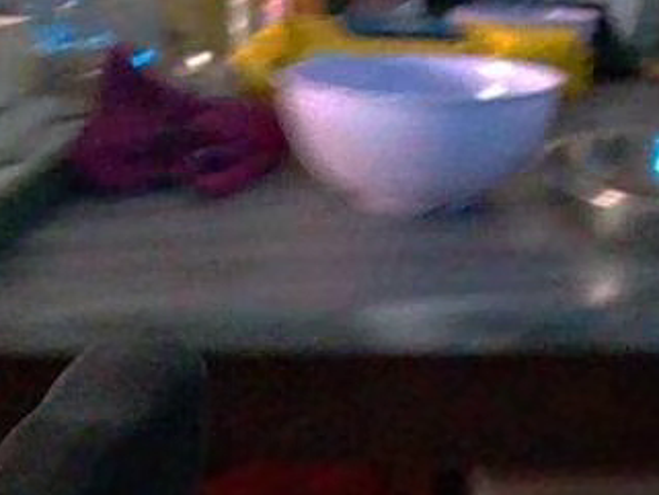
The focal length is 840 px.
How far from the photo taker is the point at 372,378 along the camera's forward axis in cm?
31.6

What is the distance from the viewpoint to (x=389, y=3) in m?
0.788

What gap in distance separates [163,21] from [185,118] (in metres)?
0.425

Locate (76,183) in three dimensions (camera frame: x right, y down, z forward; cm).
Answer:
(-12.8, -3.1, 44.9)

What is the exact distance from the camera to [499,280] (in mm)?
332

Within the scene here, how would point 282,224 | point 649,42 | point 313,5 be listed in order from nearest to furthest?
1. point 282,224
2. point 313,5
3. point 649,42

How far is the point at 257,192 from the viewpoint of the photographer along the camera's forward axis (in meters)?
0.444

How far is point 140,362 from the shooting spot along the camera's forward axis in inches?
3.53

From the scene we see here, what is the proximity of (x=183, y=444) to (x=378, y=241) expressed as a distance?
0.289m

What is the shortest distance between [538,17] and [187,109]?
45.5 centimetres

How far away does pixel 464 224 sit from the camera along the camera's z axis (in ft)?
1.291

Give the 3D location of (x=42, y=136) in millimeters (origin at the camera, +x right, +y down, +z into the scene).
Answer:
(-149, -57, 462)

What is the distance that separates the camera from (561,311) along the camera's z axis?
12.12 inches

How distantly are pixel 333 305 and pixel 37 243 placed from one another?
0.145m

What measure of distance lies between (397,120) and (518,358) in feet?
0.396

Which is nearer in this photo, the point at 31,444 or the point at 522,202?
the point at 31,444

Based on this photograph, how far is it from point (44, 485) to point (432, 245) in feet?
1.021

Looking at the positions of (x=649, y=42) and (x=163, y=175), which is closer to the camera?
(x=163, y=175)

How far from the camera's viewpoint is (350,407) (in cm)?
32.3

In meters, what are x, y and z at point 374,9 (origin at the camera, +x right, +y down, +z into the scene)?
(0.045, -0.217, 0.789)

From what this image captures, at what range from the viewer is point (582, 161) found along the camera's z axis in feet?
1.371

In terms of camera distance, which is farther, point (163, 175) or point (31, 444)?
point (163, 175)

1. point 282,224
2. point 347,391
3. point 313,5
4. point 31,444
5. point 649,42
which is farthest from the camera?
point 649,42
